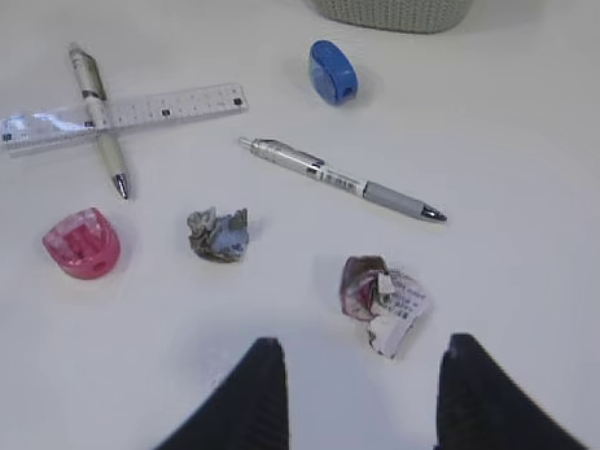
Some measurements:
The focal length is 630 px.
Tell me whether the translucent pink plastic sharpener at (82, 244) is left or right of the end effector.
left

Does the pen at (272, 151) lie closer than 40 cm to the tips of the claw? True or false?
True

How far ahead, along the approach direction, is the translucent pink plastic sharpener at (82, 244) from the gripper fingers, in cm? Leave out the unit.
24.5

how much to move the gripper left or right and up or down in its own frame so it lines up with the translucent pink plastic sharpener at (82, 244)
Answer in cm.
left by 16.1, down by 9.7

